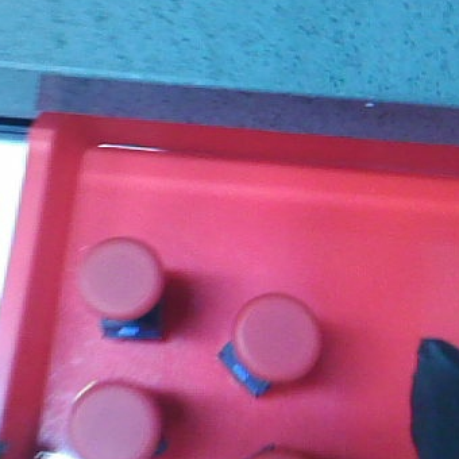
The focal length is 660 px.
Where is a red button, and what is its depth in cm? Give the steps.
Location: (115, 421)
Opposite edges: (68, 427), (159, 427)
Apparent size = 159 − 68 = 91 px
Actual size ≈ 3.7 cm
Depth = focal length × actual size ÷ apparent size = 660 × 3.7 ÷ 91 = 26.8 cm
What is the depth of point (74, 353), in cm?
35.1
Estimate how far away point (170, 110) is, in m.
0.32
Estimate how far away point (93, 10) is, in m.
0.31
